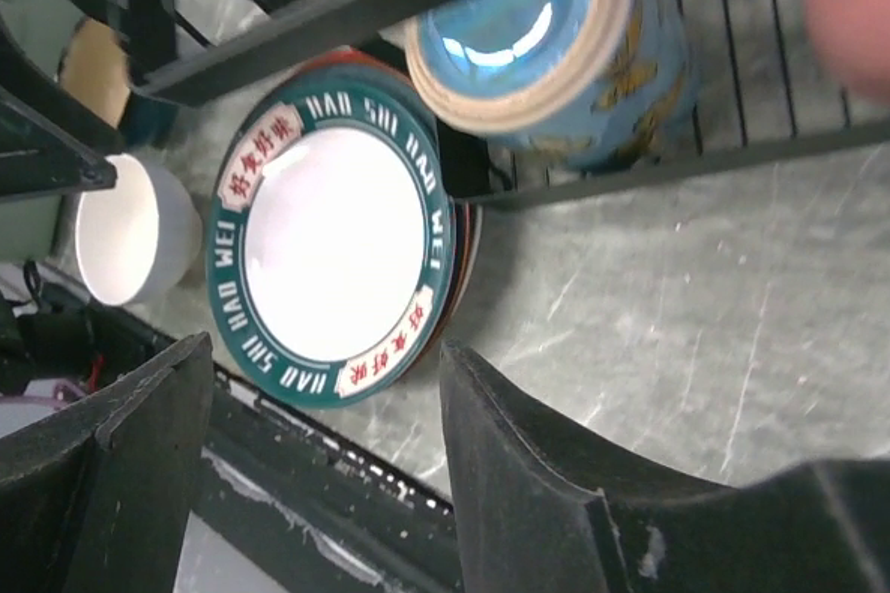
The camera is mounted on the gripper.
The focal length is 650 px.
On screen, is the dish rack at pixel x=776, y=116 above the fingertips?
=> yes
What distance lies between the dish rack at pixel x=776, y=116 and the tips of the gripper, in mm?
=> 255 mm
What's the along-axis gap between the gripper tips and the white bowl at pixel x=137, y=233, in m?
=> 0.270 m
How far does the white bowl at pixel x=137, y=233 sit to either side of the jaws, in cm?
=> left 16.4 cm
